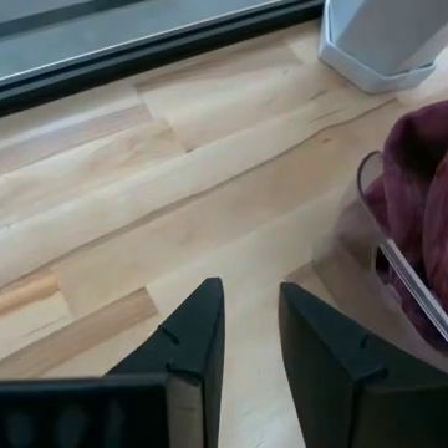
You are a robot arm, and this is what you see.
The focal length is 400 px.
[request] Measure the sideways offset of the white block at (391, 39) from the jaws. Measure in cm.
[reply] right: 14.3
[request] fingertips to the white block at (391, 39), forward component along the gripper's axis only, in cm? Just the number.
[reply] 30.2
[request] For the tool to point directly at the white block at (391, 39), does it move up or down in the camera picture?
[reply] up
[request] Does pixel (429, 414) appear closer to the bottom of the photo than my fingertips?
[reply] yes
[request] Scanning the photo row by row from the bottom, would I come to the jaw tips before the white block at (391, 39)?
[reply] yes
